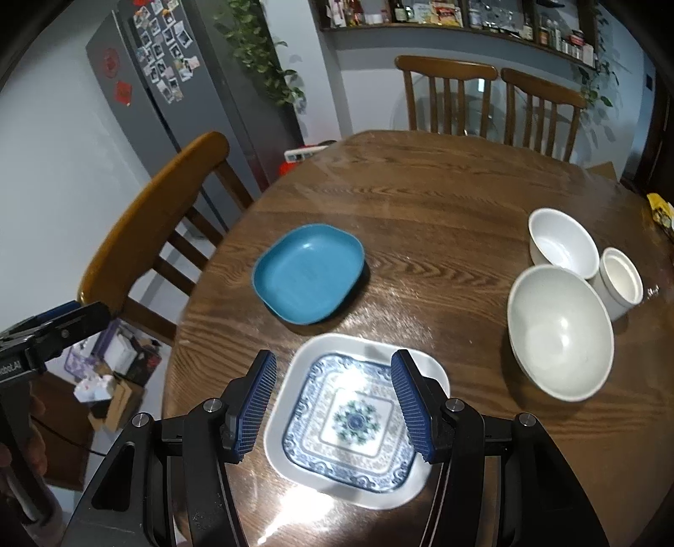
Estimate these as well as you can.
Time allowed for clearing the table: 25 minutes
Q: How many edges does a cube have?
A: Twelve edges
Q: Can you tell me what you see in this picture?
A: I see a wooden dining table with a blue dish, a patterned square plate and some white bowls on it, with wooden chairs around it and my gripper's jaws in the foreground.
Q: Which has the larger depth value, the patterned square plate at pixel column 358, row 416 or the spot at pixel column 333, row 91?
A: Checking the patterned square plate at pixel column 358, row 416 against the spot at pixel column 333, row 91, the farther from the camera turns out to be the spot at pixel column 333, row 91.
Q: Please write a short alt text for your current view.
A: A robot gripper reaches over tableware on a round wooden table.
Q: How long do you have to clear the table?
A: I have 25 minutes to clear the table.
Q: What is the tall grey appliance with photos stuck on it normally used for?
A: Keeping food cold
